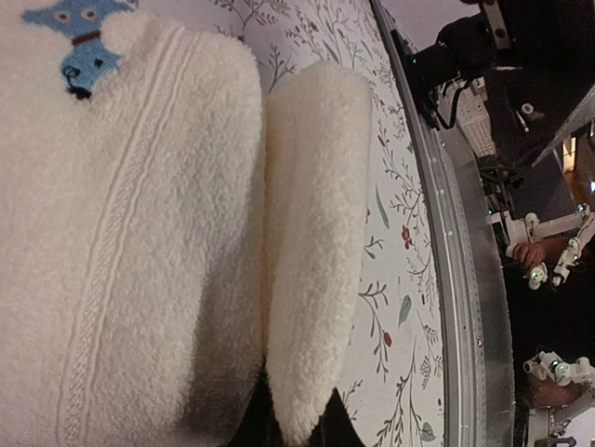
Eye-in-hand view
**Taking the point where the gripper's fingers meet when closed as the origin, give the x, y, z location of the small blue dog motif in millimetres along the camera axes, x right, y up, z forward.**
(-67, 113, -26)

